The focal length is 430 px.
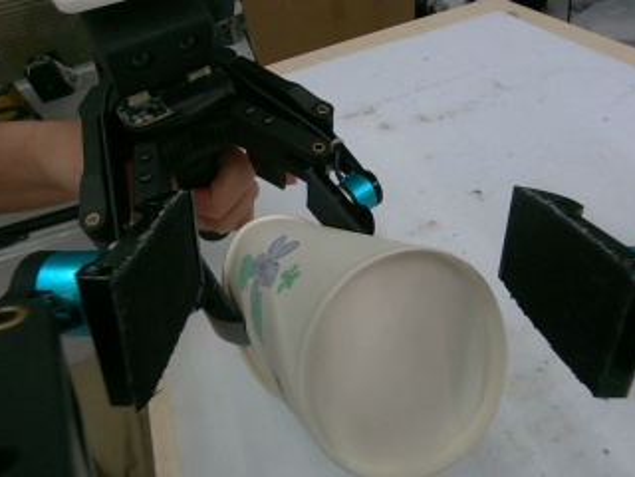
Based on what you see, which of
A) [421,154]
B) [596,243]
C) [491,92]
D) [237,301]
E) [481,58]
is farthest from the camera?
[481,58]

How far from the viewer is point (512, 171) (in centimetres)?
35.3

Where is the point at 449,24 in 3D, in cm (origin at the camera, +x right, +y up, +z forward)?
(17.8, 28.7, 57.7)

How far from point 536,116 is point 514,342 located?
0.250m

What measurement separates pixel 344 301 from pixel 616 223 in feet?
0.957

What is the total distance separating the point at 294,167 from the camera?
0.177 m

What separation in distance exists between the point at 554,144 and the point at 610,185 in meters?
0.064

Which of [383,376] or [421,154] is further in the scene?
[421,154]

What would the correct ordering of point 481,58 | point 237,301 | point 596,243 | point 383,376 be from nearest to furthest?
point 596,243, point 383,376, point 237,301, point 481,58

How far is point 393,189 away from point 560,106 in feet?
0.642

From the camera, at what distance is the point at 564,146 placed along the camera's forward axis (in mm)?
368

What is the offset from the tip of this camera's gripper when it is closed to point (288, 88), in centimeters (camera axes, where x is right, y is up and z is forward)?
(-2.1, 7.1, 7.4)

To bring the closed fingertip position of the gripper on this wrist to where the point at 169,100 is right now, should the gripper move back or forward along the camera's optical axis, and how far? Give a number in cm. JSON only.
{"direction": "forward", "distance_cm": 6.8}

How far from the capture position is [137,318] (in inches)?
3.00

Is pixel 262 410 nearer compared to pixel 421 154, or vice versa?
pixel 262 410

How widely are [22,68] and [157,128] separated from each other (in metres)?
2.109

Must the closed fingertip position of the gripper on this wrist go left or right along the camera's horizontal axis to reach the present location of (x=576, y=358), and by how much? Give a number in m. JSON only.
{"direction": "right", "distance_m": 0.039}

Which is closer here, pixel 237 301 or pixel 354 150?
pixel 237 301

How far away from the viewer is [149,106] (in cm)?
17.8

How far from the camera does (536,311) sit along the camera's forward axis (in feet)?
0.315

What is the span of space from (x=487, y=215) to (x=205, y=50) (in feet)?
0.767

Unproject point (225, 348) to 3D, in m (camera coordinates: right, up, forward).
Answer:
(-0.059, -0.070, 0.275)

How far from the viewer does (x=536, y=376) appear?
23.4 centimetres

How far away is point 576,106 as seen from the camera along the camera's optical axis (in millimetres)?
405

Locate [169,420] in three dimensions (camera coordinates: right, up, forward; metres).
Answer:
(-0.085, -0.104, 0.247)

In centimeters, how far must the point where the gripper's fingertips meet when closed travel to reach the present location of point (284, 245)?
2.2

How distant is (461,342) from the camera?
10.2 centimetres
